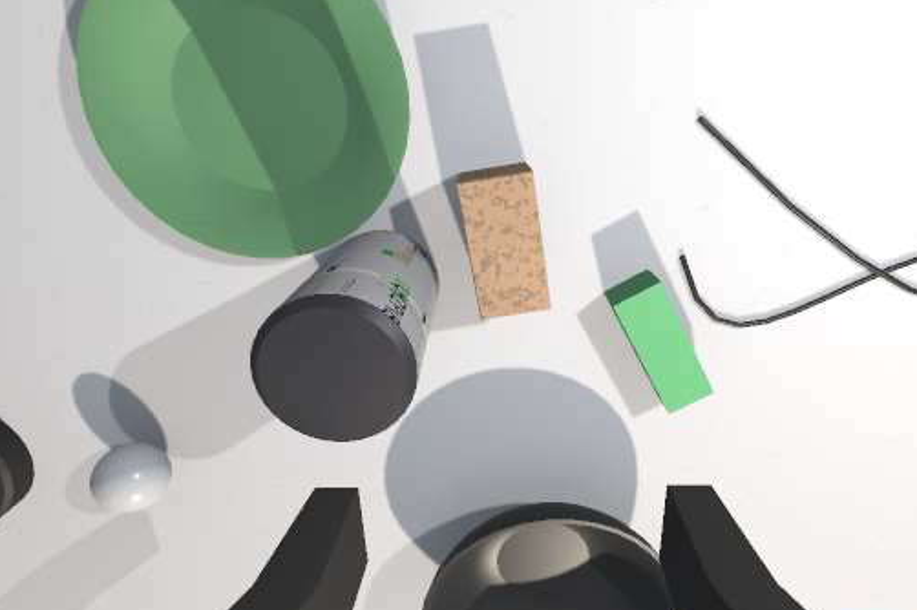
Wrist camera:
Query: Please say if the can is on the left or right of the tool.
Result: For the can, it's left.
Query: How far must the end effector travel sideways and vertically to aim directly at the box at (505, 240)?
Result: Move 0.2 cm left and 1.9 cm up to align with the box at (505, 240).
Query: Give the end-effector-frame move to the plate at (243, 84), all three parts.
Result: 14.0 cm left, 9.4 cm up and 21.3 cm forward in the hand's frame.
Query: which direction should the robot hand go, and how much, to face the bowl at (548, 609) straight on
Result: Roughly 3.2 cm right and 28.5 cm down.
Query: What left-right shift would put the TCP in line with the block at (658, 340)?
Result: Just about 8.9 cm right.
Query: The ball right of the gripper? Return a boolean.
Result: false
